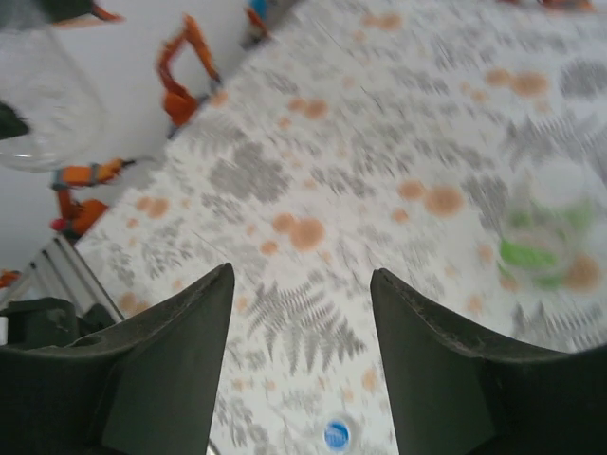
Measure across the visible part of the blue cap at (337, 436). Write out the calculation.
True size ≈ 2.4 cm
Endpoints: (324, 436), (348, 436)
Size in pixels = 348 - 324 = 24 px
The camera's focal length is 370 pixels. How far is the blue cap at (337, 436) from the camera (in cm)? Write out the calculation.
Depth = focal length * true size / size in pixels = 370 * 2.4 / 24 = 37.0 cm
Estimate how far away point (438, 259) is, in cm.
41.1
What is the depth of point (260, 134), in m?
0.613
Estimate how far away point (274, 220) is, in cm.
52.0
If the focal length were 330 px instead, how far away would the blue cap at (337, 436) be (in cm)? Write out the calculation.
Depth = focal length * true size / size in pixels = 330 * 2.4 / 24 = 33.0 cm
